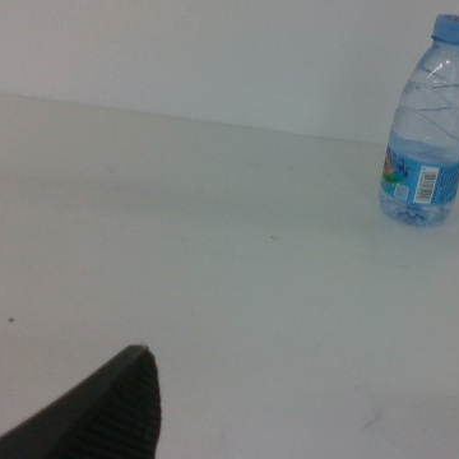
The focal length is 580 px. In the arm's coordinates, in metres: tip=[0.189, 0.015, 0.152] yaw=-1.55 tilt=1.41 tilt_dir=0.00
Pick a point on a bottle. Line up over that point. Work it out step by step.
Bottle: at (431, 128)
Going straight down, the gripper lands: below the picture
Error right in the picture ≈ 0.098 m
Error up in the picture ≈ 0.341 m
Picture right, in the arm's axes = (cos(yaw), sin(yaw)) = (cos(-1.55), sin(-1.55)) = (0.021, -1.000)
Picture up, in the arm's axes = (-sin(yaw), cos(yaw)) = (1.000, 0.021)
Move = error right × picture right + error up × picture up = 0.098 × (0.021, -1.000) + 0.341 × (1.000, 0.021) = (0.343, -0.091) m
Goal = tip + move = (0.189, 0.015) + (0.343, -0.091) = (0.532, -0.076) m
Length of the move = √(0.343² + (-0.091)²) = 0.355 m
Lined up before moving (within 0.02 m)? 0.355 ≥ 0.02, so no
